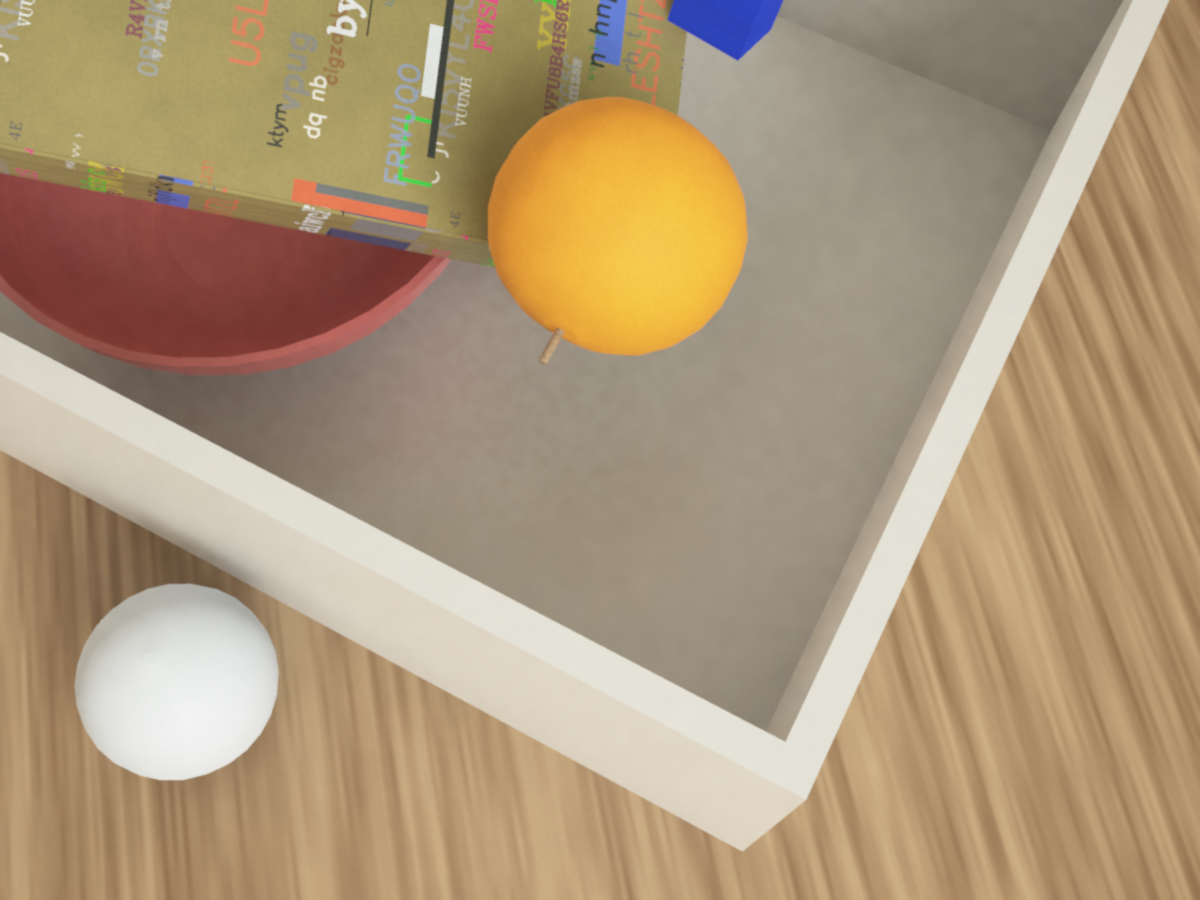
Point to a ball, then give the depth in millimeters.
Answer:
(176, 681), 353 millimeters

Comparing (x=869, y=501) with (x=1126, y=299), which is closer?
(x=869, y=501)

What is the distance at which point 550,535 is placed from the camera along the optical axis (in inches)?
16.73

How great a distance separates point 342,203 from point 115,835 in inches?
7.95

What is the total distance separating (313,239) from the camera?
1.516 feet

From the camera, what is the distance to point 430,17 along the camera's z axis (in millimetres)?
369

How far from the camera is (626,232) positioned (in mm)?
314

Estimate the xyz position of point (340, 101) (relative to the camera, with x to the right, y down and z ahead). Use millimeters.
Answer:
(-72, -97, 359)

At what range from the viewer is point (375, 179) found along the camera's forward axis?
0.36 meters

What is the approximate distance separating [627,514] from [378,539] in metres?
0.14

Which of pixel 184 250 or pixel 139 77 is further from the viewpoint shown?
pixel 184 250

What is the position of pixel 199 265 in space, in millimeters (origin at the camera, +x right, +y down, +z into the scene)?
(-142, -65, 457)

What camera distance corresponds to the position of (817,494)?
1.416 feet

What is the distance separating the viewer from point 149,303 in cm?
44.5

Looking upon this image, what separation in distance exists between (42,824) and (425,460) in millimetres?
162

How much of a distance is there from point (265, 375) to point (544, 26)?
0.15m

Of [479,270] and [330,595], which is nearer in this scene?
[330,595]

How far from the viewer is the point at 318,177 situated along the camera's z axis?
1.166 feet
